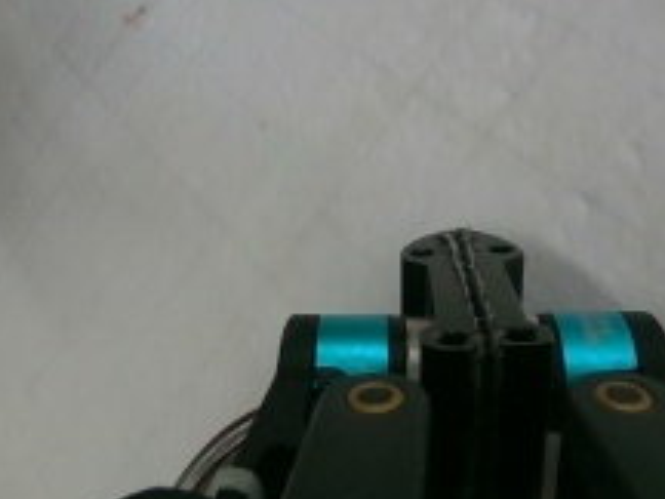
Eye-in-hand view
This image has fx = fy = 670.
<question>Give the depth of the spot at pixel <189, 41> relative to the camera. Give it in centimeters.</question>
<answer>That's 17.8 centimeters.</answer>
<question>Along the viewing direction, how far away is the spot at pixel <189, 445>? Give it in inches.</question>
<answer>Roughly 5.4 inches from the viewpoint.</answer>
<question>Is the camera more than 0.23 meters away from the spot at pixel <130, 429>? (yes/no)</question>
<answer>No</answer>
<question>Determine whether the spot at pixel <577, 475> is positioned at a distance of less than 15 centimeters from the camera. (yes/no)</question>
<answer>Yes</answer>
